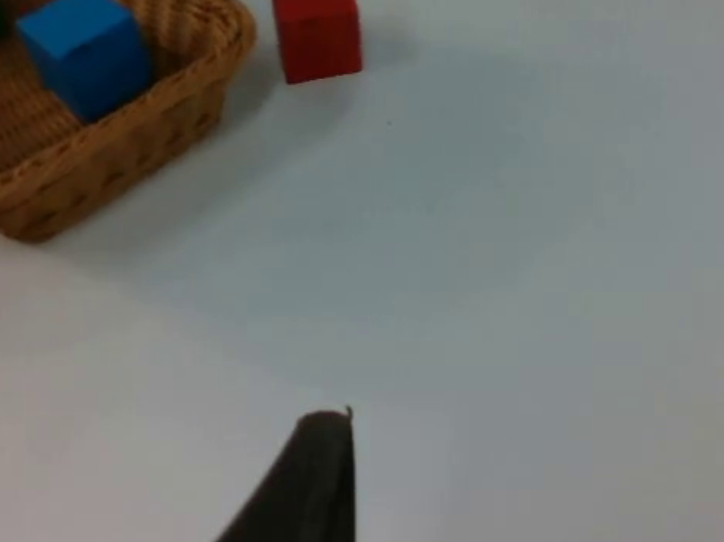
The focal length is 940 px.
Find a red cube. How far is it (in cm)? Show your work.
Position in the image: (315, 19)
Opposite edges: (277, 29), (358, 16)
Size in pixels = sqrt((358 - 277)^2 + (29 - 16)^2) = 82 px
Real size ≈ 4.8 cm
Depth = focal length * real size / size in pixels = 940 * 4.8 / 82 = 55.0 cm
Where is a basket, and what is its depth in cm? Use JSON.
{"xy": [88, 187], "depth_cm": 50.2}
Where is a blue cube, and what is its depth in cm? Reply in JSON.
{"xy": [85, 48], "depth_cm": 52.3}
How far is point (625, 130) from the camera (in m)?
0.548
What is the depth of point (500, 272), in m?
0.484
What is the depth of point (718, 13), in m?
0.613
